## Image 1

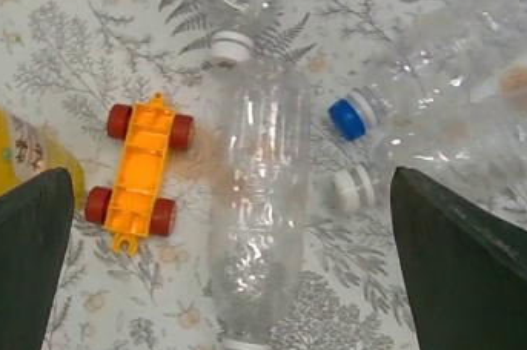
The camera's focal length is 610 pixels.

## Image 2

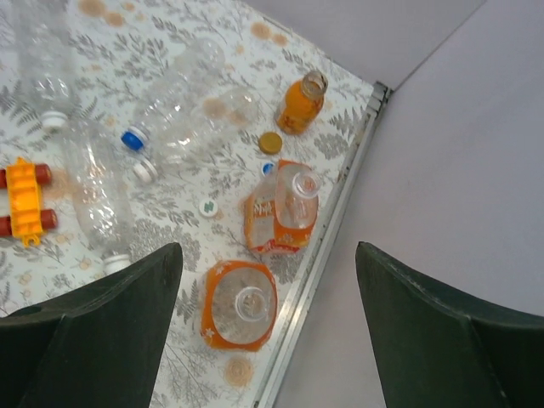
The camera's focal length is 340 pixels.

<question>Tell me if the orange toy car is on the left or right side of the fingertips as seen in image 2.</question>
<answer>Left.</answer>
